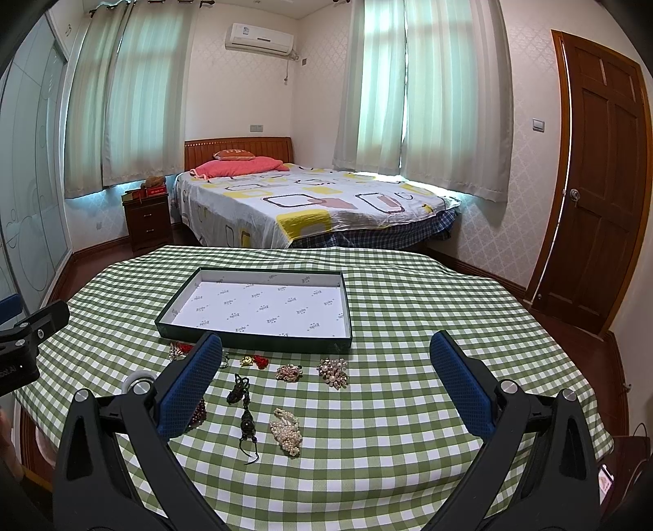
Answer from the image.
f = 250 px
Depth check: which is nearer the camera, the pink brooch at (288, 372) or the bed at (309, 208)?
the pink brooch
